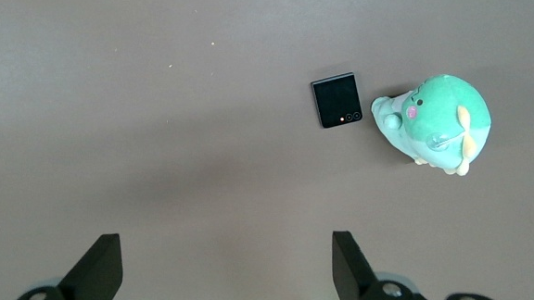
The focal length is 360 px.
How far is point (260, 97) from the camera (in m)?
0.618
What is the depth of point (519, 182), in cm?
62.5
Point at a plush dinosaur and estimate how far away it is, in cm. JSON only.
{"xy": [439, 121], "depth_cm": 44.6}
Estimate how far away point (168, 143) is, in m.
0.637
